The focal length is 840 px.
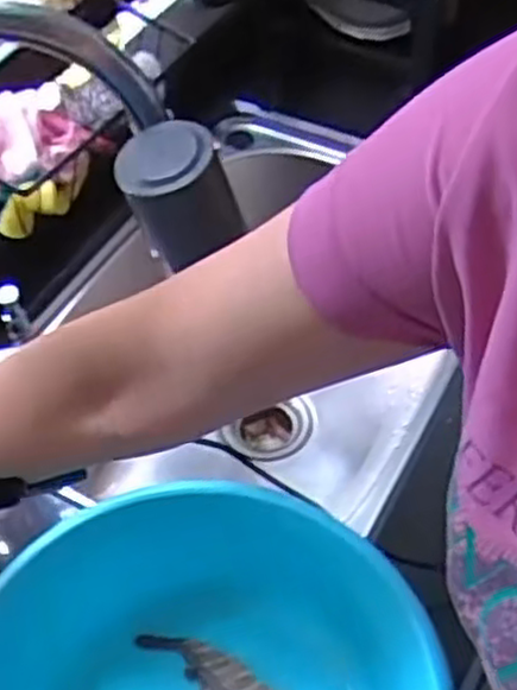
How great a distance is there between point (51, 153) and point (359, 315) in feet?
1.487

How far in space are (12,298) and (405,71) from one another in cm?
59.5

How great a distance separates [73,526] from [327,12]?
72.1 centimetres

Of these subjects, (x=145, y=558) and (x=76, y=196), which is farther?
(x=76, y=196)

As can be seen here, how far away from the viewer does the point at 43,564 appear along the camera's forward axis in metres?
0.563

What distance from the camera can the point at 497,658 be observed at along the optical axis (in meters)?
0.338

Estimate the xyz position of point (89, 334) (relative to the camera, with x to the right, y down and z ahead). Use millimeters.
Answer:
(-84, -4, 419)

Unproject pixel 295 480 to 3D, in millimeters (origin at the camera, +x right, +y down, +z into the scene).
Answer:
(41, 155, 944)

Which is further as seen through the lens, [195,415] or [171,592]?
[171,592]

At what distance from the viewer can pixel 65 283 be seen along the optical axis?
89.3cm

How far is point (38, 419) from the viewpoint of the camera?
1.380ft

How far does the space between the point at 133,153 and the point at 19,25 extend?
0.094m

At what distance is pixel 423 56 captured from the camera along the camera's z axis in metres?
1.051

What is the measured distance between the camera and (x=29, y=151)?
0.720 metres

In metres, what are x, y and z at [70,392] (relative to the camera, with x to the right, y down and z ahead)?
(-0.093, 0.024, 0.416)

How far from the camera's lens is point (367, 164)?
332mm

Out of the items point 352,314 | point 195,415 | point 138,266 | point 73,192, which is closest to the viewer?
point 352,314

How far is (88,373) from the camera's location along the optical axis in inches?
16.25

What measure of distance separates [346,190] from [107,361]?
14.8 cm

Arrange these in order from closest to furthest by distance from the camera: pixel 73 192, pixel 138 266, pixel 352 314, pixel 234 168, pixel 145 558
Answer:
pixel 352 314, pixel 145 558, pixel 73 192, pixel 138 266, pixel 234 168

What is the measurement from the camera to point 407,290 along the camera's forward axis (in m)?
0.329

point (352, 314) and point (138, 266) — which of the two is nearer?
point (352, 314)

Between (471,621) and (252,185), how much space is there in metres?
0.773
